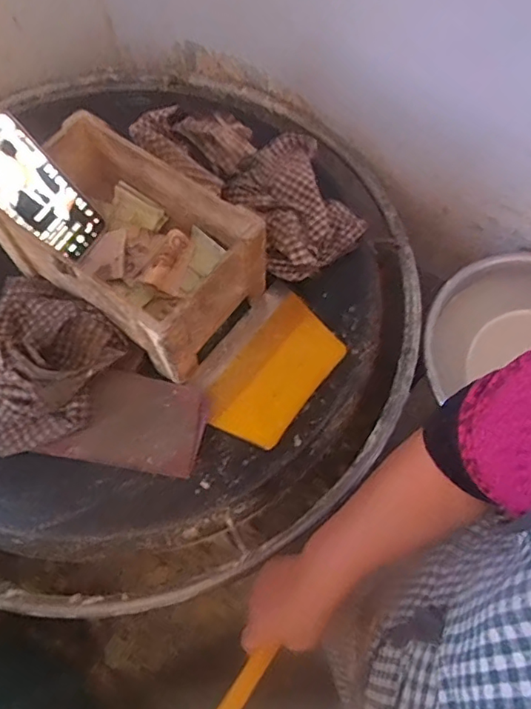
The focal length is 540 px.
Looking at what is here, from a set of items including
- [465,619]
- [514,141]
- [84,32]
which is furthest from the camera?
[84,32]

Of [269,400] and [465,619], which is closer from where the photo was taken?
[465,619]

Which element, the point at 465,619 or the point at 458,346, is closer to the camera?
the point at 465,619

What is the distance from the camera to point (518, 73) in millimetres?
585

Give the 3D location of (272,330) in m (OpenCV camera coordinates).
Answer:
(0.008, -0.029, 0.639)

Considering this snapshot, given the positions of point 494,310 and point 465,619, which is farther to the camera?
point 494,310

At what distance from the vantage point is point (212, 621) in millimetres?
1227

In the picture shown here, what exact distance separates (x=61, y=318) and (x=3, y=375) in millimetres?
84

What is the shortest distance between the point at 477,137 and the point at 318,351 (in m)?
0.362

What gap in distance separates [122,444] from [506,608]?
1.390ft

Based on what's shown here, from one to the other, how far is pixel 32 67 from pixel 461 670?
1.016 meters

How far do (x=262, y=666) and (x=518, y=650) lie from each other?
335mm

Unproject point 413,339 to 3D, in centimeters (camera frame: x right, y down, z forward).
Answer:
(18.7, -1.9, 68.3)

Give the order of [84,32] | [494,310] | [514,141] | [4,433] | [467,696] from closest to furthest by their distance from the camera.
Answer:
[467,696]
[4,433]
[514,141]
[494,310]
[84,32]

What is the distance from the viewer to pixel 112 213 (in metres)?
0.649

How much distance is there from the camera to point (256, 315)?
0.656 meters

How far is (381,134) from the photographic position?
0.798 meters

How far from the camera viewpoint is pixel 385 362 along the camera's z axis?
1280 millimetres

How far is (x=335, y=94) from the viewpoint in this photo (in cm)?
79.0

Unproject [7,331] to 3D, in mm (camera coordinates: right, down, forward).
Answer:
(-272, -24, 581)

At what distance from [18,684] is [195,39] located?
4.043 ft

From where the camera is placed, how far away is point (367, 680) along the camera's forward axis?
44.9cm

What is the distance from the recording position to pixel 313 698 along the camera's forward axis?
118.1 cm
